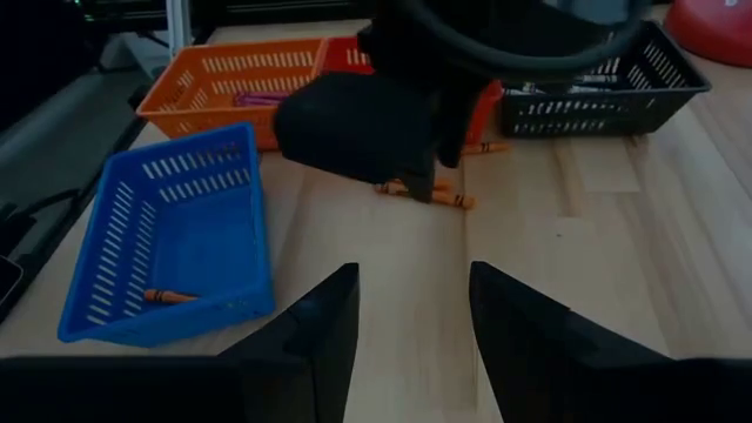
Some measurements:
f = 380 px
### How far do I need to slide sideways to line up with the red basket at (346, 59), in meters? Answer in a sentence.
The left/right gap between the gripper fingers and the red basket at (346, 59) measures 0.045 meters left.

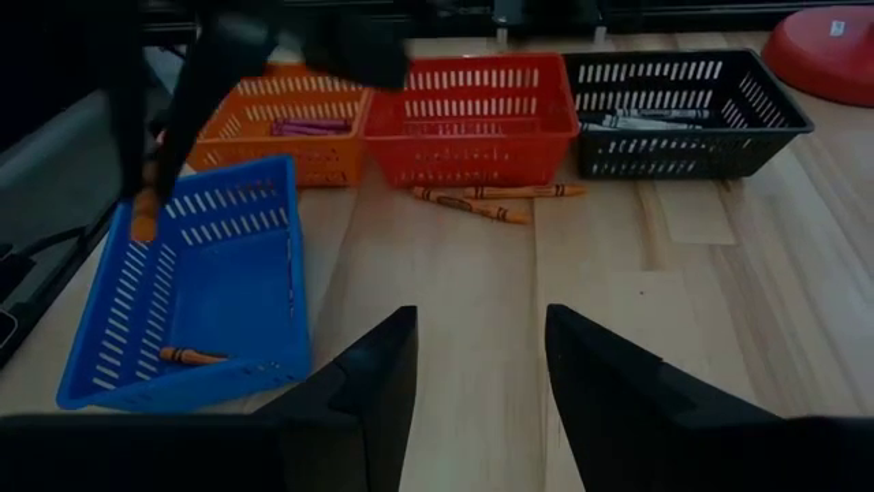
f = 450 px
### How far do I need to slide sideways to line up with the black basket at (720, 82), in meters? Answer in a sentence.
The left/right gap between the gripper fingers and the black basket at (720, 82) measures 0.223 meters right.

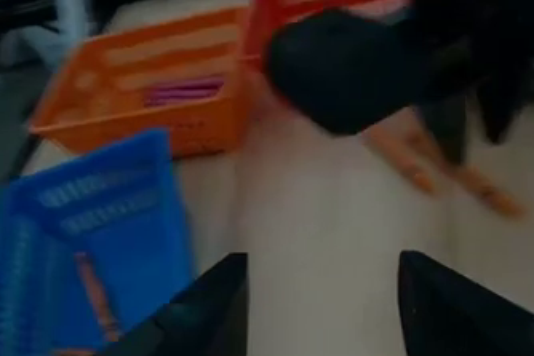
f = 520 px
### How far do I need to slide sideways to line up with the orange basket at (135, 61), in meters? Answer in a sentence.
The left/right gap between the gripper fingers and the orange basket at (135, 61) measures 0.131 meters left.

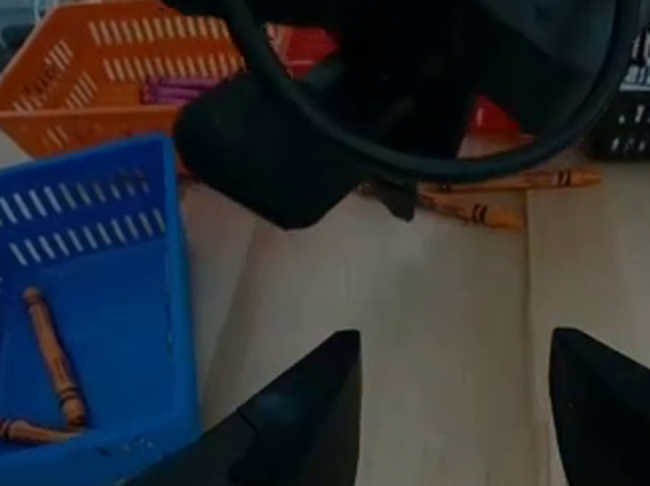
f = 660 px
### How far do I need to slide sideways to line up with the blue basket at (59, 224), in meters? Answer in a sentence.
The left/right gap between the gripper fingers and the blue basket at (59, 224) measures 0.175 meters left.

